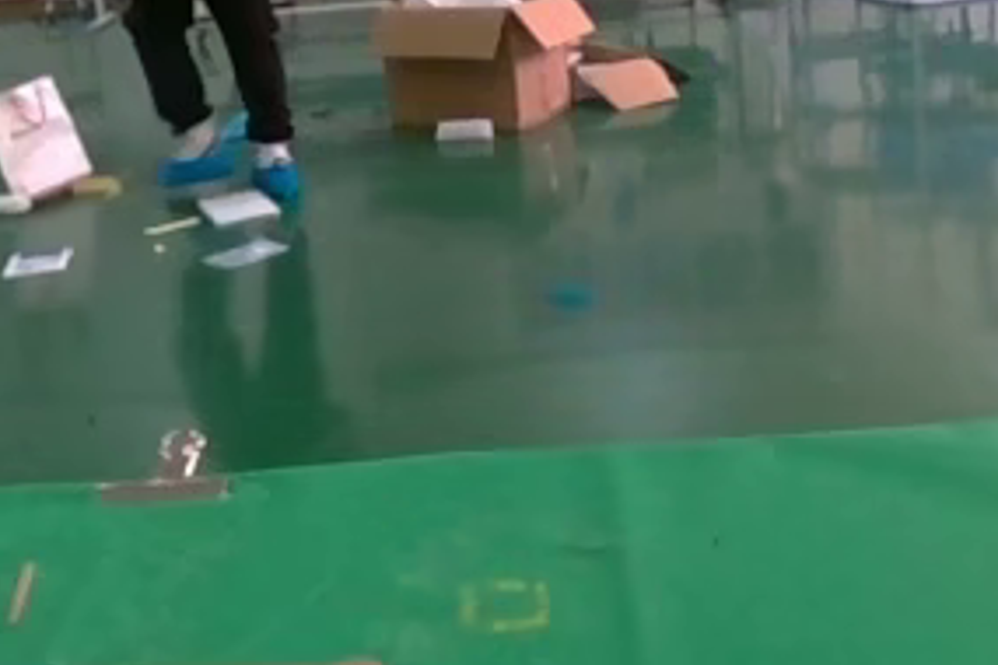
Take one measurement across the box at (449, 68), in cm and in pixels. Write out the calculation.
Physical size ≈ 60.7 cm
Edges: (385, 73), (570, 60)
Size in the image = √((570 − 385)² + (73 − 60)²) = 185 px
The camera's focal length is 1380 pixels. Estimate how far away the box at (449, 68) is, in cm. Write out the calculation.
Distance from the camera = focal length × physical size ÷ size in the image = 1380 × 60.7 ÷ 185 = 452.8 cm
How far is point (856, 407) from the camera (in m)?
2.627
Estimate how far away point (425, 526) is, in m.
0.702
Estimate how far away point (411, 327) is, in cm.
313.6
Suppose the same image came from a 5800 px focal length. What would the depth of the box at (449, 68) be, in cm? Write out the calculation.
Distance from the camera = focal length × physical size ÷ size in the image = 5800 × 60.7 ÷ 185 = 1903.0 cm
